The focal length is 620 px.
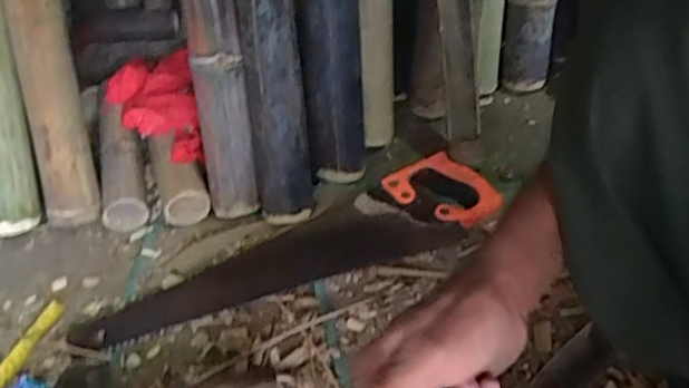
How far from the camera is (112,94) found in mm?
862

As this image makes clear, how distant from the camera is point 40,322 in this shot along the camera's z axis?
27.21 inches

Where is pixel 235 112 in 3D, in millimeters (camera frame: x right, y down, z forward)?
(-124, -94, 712)

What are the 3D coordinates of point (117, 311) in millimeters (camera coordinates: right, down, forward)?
(-255, 132, 700)

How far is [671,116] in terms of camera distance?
0.864ft

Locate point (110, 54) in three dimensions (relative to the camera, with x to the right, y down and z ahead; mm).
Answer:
(-394, -236, 1050)

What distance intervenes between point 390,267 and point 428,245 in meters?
0.05

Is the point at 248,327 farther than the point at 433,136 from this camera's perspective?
No

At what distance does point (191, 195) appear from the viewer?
0.76 m

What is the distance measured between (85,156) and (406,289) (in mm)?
416

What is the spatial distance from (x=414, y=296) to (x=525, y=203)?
32.6 centimetres

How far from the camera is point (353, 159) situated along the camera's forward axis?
0.81 m

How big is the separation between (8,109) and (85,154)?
97 millimetres

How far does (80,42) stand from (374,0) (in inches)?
20.79

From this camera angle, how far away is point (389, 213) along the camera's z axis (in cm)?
75.1

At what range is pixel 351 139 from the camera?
0.79 meters

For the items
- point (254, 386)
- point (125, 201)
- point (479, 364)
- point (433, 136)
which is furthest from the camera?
point (433, 136)

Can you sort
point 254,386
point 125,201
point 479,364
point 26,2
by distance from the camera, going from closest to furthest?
1. point 479,364
2. point 254,386
3. point 26,2
4. point 125,201

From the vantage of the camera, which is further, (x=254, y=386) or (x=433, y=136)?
(x=433, y=136)

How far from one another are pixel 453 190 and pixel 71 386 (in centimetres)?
47.8

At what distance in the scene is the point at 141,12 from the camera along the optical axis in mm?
1124

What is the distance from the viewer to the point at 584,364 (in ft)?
2.00

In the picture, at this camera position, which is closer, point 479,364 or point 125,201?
point 479,364
